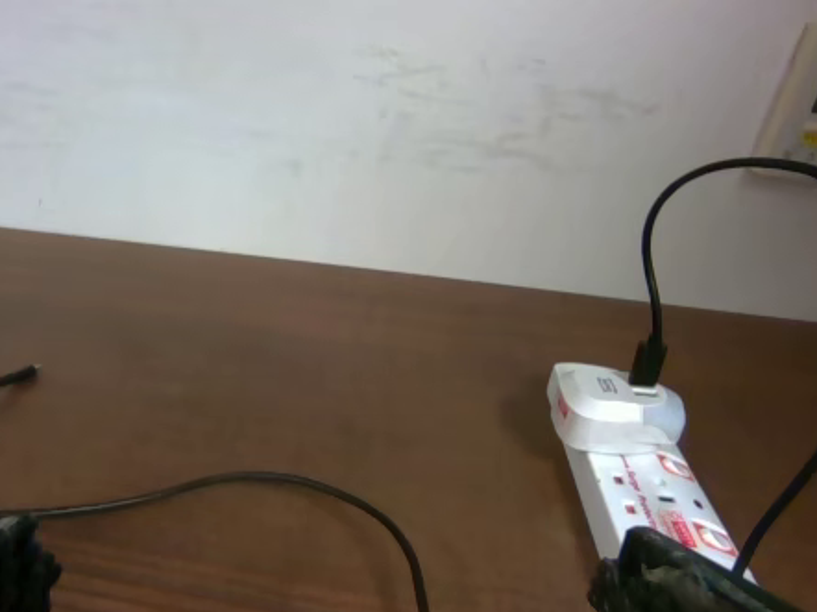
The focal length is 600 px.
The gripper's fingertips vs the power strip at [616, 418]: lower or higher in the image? lower
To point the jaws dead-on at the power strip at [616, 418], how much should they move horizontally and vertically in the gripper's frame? right by 162 mm, down by 118 mm
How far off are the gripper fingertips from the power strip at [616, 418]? ~299 mm
